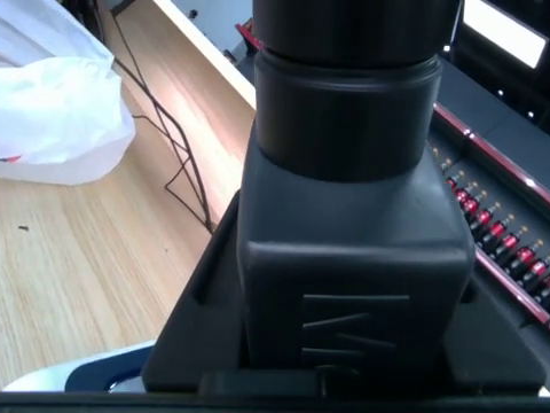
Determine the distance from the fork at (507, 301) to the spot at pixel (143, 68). I can't tell, because I don't see any fork.
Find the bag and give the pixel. (32, 109)
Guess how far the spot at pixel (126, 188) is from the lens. 41.2 centimetres.
